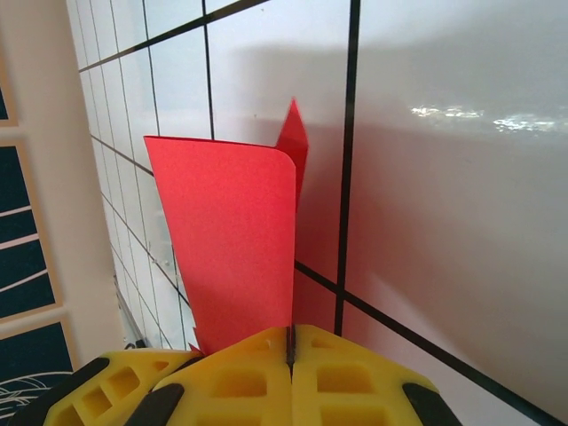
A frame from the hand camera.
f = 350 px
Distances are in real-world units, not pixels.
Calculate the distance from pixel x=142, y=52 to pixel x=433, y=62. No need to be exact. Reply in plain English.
25 cm
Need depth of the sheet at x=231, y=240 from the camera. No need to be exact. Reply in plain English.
That's 12 cm.
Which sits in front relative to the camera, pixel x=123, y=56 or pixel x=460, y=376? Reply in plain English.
It's pixel x=460, y=376.
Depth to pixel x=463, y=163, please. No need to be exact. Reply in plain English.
It's roughly 8 cm from the lens.
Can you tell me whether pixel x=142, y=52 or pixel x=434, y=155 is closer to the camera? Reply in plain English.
It looks like pixel x=434, y=155 is nearer.
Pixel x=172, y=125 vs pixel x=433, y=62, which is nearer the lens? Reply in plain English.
Pixel x=433, y=62 sits closer.
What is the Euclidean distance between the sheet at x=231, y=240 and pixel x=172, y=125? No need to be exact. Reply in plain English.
I get 15 cm.
